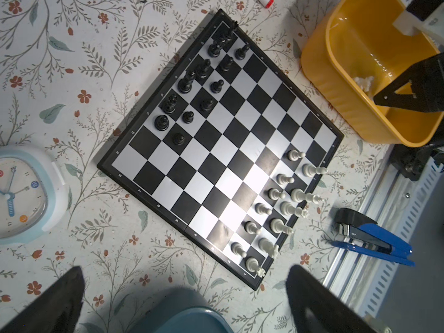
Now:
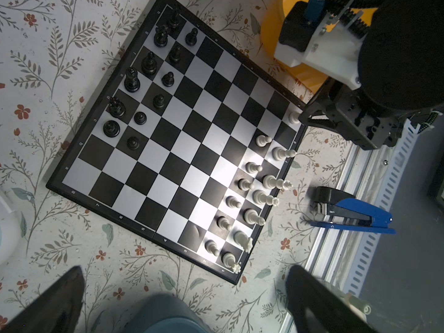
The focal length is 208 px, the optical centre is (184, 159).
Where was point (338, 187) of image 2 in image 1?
[360, 211]
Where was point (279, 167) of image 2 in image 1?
[307, 183]
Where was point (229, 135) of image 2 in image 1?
[265, 145]
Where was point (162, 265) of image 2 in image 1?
[187, 259]
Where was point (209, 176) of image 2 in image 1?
[242, 180]
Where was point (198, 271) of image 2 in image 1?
[221, 271]
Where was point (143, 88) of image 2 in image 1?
[193, 91]
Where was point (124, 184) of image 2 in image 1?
[165, 175]
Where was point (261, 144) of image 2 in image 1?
[294, 158]
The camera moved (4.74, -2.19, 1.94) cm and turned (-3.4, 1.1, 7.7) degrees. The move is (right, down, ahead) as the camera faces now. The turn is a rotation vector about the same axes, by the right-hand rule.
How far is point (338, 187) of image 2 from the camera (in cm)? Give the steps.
In image 1: (360, 211)
Lens distortion: small
Corrected for the turn = (360, 211) rotated by (3.4, -1.1, -7.7) degrees = (356, 174)
Disparity in x = 356 − 338 = 18 px
Pixels from centre = 356 − 184 = 172 px
Depth = (focal length × move right − pixels from centre × move ahead) / disparity = (208 × 4.74 − 172 × 1.94) / 18 = (985.92 − 333.68) / 18 = 652.24 / 18 = 36.2 cm
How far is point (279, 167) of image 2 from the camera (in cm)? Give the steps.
In image 1: (307, 183)
Lens distortion: small
Corrected for the turn = (307, 183) rotated by (3.4, -1.1, -7.7) degrees = (303, 154)
Disparity in x = 303 − 279 = 24 px
Pixels from centre = 303 − 184 = 119 px
Depth = (focal length × move right − pixels from centre × move ahead) / disparity = (208 × 4.74 − 119 × 1.94) / 24 = (985.92 − 230.86) / 24 = 755.06 / 24 = 31.5 cm
